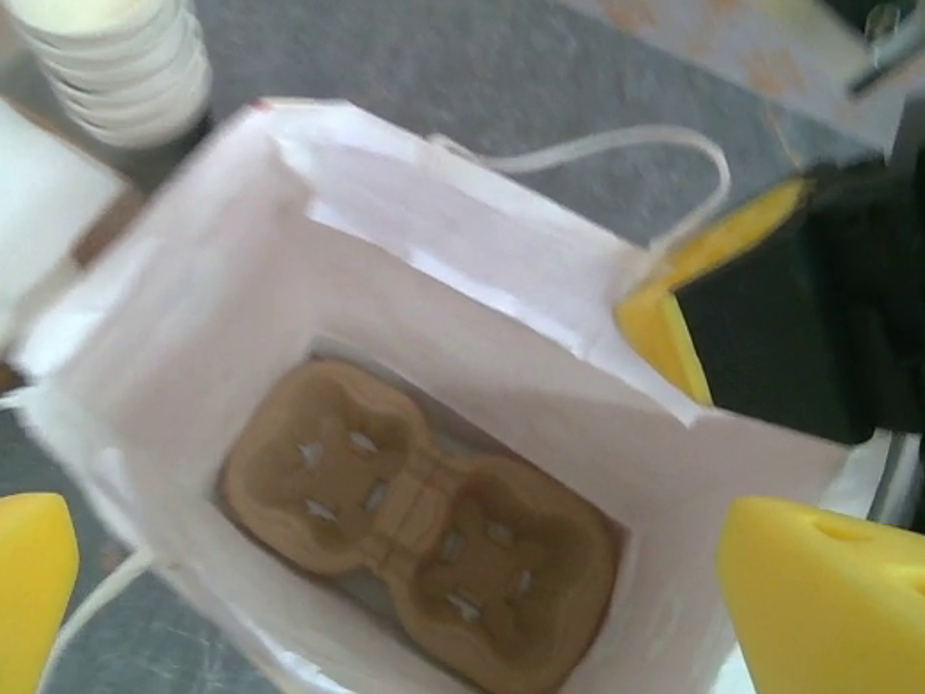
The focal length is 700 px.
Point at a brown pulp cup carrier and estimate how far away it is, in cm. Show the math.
Position in the image: (494, 559)
Opposite edges: (258, 411), (594, 635)
Size in pixels = √((594 - 258)² + (635 - 411)²) = 404 px
Actual size ≈ 21.1 cm
Depth = focal length × actual size / size in pixels = 700 × 21.1 / 404 = 36.6 cm
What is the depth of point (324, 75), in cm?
57.9
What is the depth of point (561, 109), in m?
0.564
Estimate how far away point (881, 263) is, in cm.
15.1
